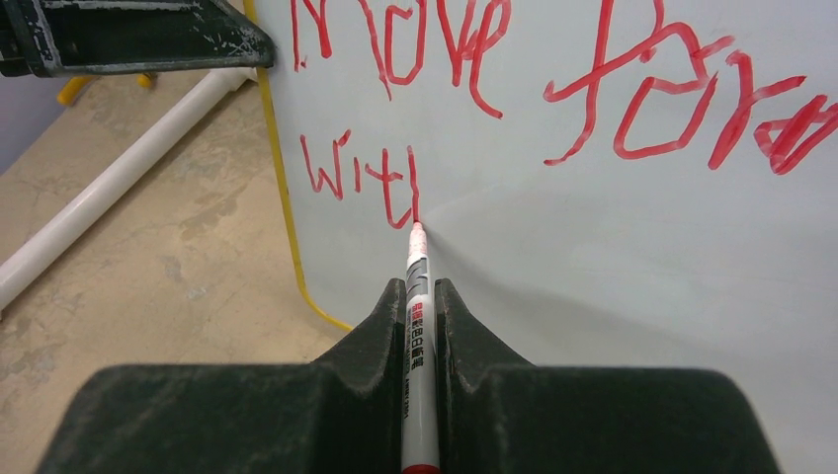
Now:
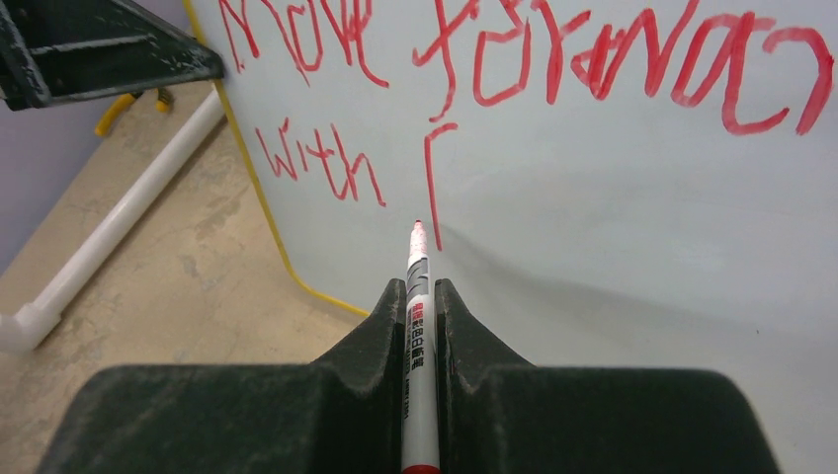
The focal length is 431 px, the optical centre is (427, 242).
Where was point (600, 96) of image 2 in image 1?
[780, 170]
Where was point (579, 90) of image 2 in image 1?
[754, 159]
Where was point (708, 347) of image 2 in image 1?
[818, 439]
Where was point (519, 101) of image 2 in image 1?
[670, 159]
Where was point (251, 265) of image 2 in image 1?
[248, 276]
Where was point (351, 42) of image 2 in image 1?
[465, 61]
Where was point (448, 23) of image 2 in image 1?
[606, 61]
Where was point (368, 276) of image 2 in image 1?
hidden
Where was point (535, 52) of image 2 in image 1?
[712, 111]
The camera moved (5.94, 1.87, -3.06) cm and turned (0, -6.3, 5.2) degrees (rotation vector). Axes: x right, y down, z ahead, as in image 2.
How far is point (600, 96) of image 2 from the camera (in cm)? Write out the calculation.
Match in image 1: (780, 170)
Lens distortion: small
Without the rotation = (780, 170) rotated by (0, 6.3, -5.2) degrees = (858, 125)
Parallax in x = 858 - 600 = 258 px
Pixels from centre = 858 - 427 = 431 px
Depth = (focal length · move right - pixels from centre · move ahead) / parallax = (431 · 5.94 - 431 · (-3.06)) / 258 = (2560.14 - (-1318.86)) / 258 = 3879 / 258 = 15.0 cm
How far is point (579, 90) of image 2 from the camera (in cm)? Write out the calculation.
Match in image 1: (754, 159)
Lens distortion: small
Without the rotation = (754, 159) rotated by (0, 6.3, -5.2) degrees = (826, 117)
Parallax in x = 826 - 579 = 247 px
Pixels from centre = 826 - 427 = 399 px
Depth = (focal length · move right - pixels from centre · move ahead) / parallax = (431 · 5.94 - 399 · (-3.06)) / 247 = (2560.14 - (-1220.94)) / 247 = 3781.08 / 247 = 15.3 cm
